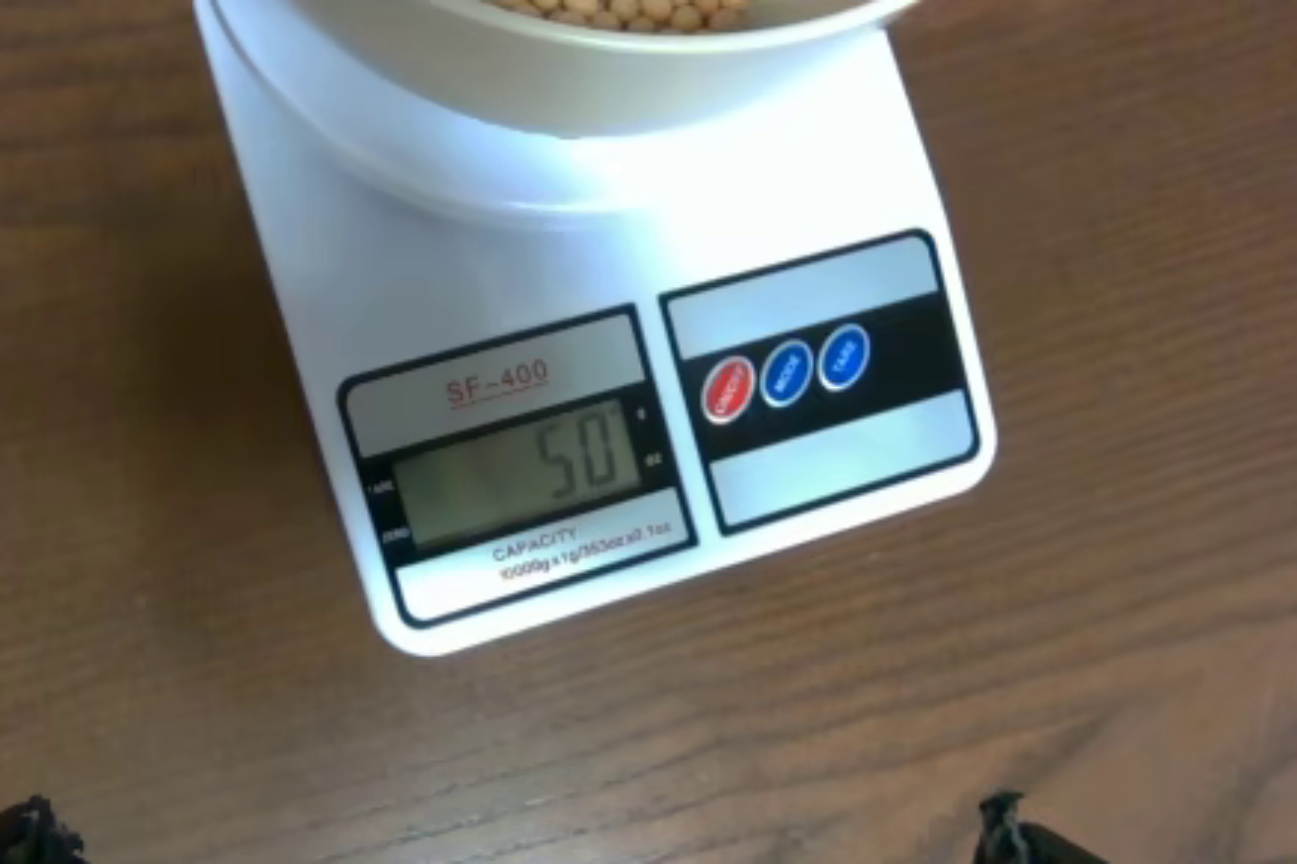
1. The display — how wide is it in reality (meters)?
Roughly 0.02 meters
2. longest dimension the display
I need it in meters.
Roughly 0.05 meters
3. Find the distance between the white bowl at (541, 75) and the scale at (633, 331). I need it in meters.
Roughly 0.08 meters
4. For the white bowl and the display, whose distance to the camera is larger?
The display
